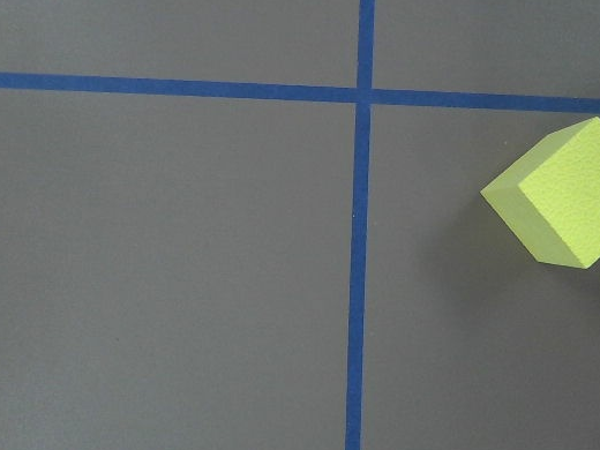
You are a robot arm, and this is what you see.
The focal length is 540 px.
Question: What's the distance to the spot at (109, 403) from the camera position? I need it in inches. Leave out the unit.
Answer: 13.9

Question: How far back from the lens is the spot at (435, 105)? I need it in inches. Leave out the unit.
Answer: 13.8

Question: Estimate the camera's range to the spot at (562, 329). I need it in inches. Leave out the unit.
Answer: 13.9

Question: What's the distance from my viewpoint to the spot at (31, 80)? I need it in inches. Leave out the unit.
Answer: 13.7

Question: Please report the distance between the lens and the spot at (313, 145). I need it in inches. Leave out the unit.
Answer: 13.8

